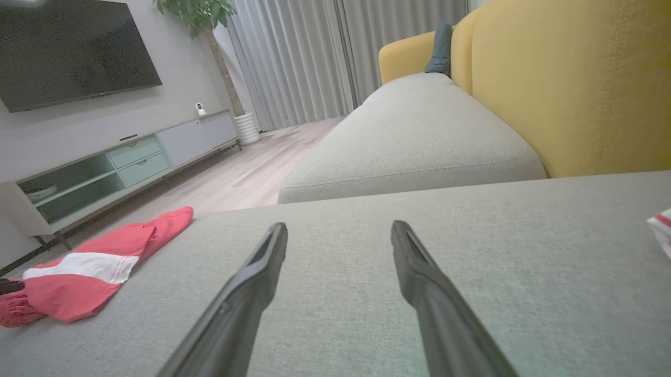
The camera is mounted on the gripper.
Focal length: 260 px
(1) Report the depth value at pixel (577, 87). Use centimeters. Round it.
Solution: 37 cm.
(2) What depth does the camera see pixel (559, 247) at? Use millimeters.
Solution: 181 mm.
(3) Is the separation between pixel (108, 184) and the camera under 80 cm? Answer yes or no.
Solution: No.
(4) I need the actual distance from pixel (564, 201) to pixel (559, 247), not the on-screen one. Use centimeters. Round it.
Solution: 8 cm.
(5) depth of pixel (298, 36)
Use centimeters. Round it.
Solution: 332 cm.
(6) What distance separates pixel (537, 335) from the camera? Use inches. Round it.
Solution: 5 in.
